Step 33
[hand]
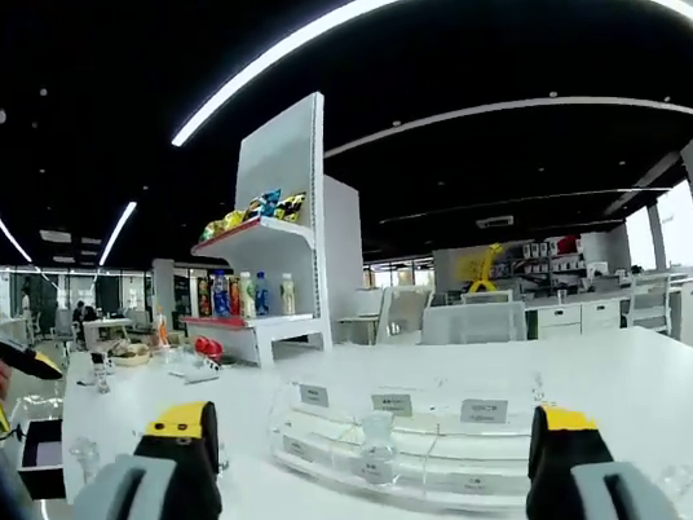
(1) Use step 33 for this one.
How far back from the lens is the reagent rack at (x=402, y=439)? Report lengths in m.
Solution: 0.25 metres.
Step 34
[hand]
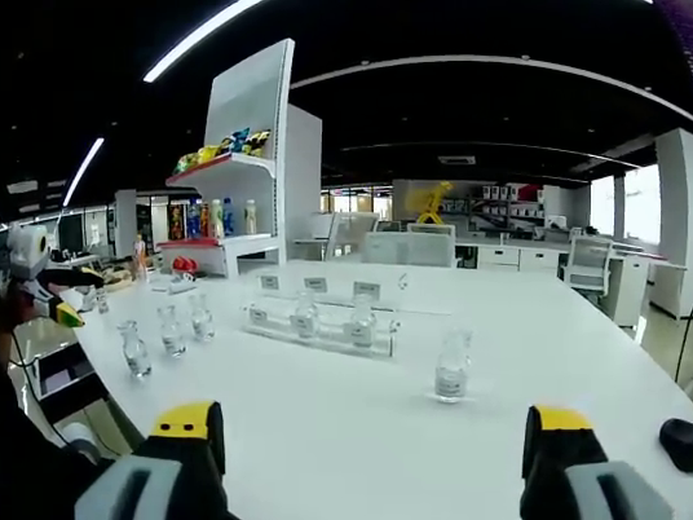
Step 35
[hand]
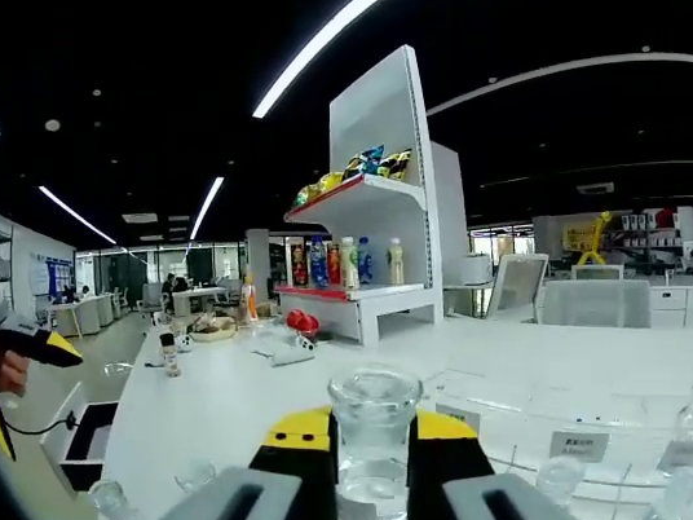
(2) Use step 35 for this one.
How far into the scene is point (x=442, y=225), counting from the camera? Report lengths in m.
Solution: 3.03 metres.
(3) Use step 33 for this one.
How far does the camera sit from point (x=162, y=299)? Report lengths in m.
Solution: 7.02 metres.
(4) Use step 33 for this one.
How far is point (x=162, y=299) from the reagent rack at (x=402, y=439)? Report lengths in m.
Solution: 8.98 metres.
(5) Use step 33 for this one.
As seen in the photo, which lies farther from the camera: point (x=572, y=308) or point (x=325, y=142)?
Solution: Point (x=325, y=142).
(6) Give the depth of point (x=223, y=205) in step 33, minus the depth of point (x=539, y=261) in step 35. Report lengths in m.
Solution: 2.98 metres.
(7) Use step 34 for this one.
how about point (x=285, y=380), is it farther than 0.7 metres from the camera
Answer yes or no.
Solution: No.
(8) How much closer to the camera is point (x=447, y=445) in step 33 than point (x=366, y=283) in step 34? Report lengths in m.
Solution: 0.27 metres.
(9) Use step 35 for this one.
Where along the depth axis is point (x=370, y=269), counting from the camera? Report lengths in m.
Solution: 1.23 metres.
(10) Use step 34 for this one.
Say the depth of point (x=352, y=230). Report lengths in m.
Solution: 1.83 metres.
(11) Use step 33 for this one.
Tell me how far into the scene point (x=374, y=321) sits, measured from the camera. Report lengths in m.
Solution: 2.72 metres.
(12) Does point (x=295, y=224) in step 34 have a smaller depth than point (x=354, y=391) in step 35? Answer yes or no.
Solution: No.
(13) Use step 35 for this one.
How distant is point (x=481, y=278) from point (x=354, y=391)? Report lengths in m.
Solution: 2.66 metres.
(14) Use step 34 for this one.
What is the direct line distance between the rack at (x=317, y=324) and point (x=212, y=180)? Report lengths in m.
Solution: 1.27 metres.
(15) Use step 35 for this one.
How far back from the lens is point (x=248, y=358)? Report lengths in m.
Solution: 0.73 metres.
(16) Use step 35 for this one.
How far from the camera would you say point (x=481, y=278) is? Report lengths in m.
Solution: 2.42 metres.
